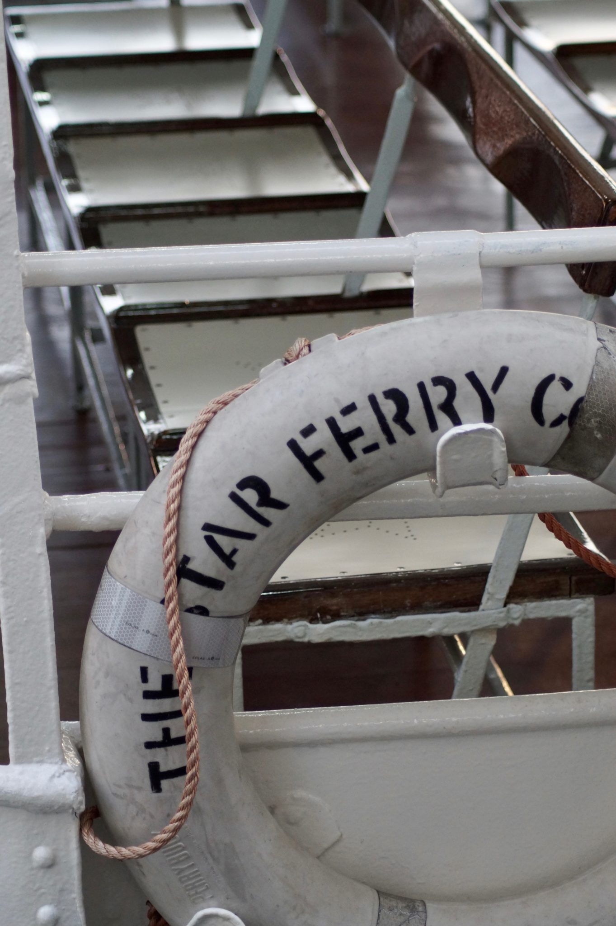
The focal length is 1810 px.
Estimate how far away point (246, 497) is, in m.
1.47
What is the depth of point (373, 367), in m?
1.46
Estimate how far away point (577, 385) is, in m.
1.47
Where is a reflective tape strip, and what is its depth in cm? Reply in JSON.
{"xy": [152, 626], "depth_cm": 149.2}
